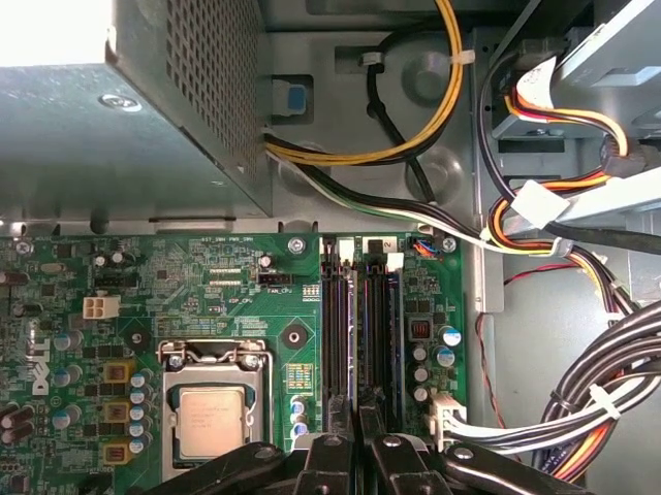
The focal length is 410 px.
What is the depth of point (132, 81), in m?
0.064
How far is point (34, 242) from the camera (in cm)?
19.7
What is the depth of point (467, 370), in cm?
19.6
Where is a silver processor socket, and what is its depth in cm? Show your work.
Position in the image: (212, 414)
Opposite edges: (162, 411), (273, 406)
Size in pixels = √((273 − 162)² + (411 − 406)²) = 111 px
Real size ≈ 5.0 cm
Distance from the camera = focal length × real size ÷ size in pixels = 410 × 5.0 ÷ 111 = 18.5 cm
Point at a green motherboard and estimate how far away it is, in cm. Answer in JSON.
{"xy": [208, 279], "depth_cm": 19.5}
